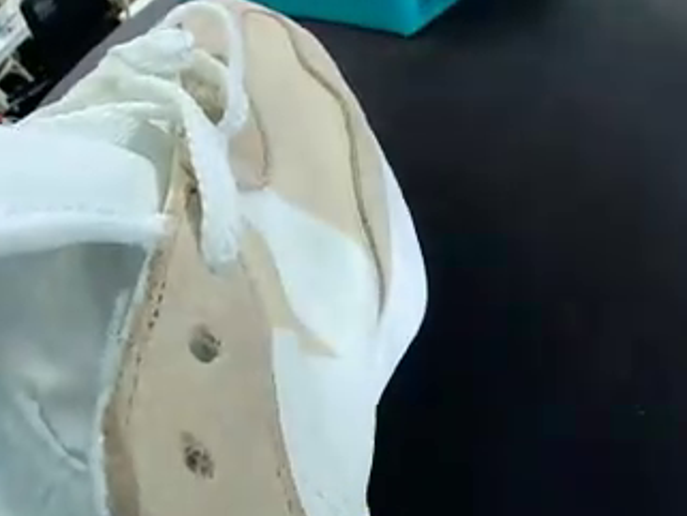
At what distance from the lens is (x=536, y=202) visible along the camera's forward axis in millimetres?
235

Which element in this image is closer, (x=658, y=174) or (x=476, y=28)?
(x=658, y=174)

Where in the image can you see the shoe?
[133, 360]

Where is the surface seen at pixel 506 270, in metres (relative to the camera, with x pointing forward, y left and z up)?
(0.219, -0.082, -0.004)

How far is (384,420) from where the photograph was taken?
0.654 feet

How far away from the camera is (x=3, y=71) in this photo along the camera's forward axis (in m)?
1.753

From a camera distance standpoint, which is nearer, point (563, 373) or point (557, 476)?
point (557, 476)

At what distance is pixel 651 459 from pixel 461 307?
0.391ft

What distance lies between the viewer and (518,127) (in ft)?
0.872

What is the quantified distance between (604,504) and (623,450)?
0.083 feet

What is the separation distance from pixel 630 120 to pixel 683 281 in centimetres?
11.9

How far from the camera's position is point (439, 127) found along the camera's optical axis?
283mm

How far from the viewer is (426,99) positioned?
301mm

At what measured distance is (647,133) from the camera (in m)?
0.237

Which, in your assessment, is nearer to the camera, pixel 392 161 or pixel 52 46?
pixel 392 161

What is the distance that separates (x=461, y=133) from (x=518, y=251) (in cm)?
9.3

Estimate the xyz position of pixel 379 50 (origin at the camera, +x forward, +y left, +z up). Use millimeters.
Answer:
(348, -30, 175)

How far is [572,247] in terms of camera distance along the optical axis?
21.5 cm
